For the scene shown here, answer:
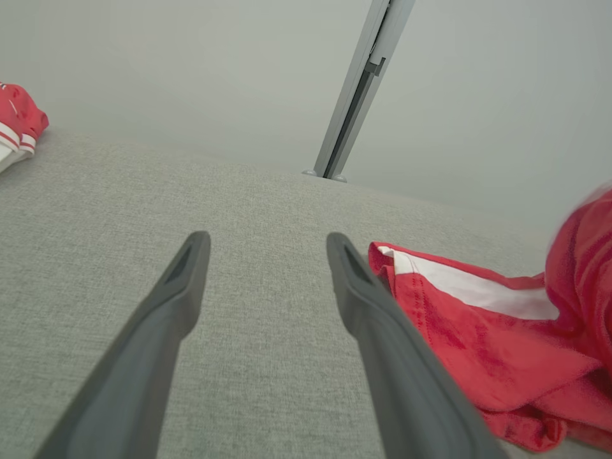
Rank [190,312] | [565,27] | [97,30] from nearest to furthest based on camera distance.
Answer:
[190,312]
[97,30]
[565,27]

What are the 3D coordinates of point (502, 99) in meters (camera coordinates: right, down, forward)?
(0.419, -0.279, 0.680)

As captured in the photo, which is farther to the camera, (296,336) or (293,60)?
(293,60)

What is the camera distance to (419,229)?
36.7 cm

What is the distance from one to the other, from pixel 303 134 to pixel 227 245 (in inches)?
18.73

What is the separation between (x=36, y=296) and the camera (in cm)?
16.8

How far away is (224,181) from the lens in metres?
0.34

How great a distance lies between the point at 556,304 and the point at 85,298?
1.077 ft

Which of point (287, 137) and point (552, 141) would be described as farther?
point (552, 141)

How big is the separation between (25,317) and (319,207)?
26.2 cm

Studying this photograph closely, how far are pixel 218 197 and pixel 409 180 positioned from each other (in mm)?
594

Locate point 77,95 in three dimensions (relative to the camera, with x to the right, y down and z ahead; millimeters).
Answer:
(-442, -260, 548)

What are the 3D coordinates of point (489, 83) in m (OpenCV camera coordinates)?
(0.379, -0.302, 0.656)

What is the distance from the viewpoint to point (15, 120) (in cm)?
23.9

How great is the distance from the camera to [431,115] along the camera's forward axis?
68.4 cm

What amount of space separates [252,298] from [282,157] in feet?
1.71

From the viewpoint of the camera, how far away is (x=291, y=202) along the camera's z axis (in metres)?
0.34

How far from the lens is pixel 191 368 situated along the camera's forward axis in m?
0.17

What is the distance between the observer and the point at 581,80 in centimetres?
67.2

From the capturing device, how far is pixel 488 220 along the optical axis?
1.532 ft

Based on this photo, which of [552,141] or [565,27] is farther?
[552,141]

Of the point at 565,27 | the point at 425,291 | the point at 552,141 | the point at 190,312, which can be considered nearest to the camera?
the point at 190,312

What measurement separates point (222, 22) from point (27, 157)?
15.97 inches
